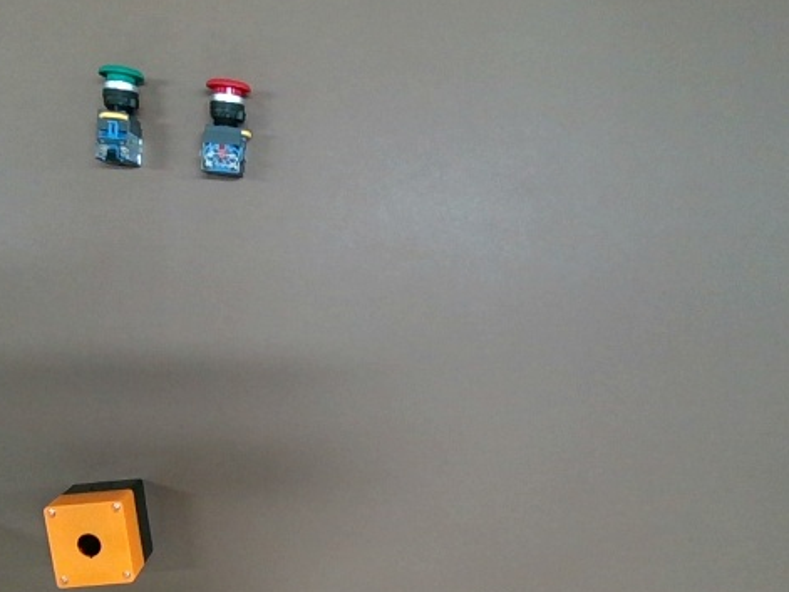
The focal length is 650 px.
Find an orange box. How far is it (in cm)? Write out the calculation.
Pixel: (97, 522)
Edge pixels: (49, 541), (148, 527)
Size in pixels = sqrt((148 - 49)^2 + (541 - 527)^2) = 100 px
True size: about 8.8 cm
Distance = focal length * true size / size in pixels = 650 * 8.8 / 100 = 57.2 cm
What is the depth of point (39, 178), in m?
0.588
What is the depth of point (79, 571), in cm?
58.1
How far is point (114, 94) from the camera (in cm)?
54.7
